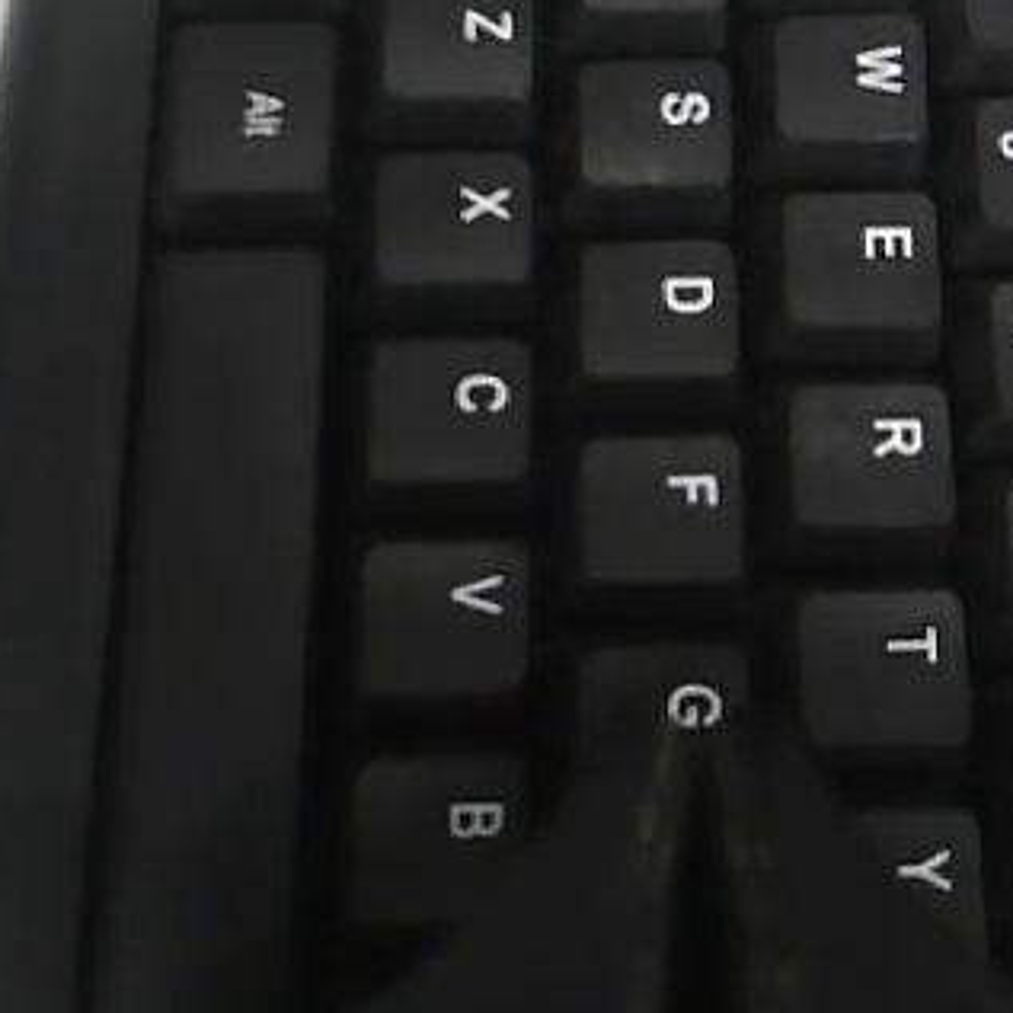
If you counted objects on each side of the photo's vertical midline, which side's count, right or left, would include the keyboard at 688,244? Right.
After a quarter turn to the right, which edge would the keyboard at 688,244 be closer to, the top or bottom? Bottom.
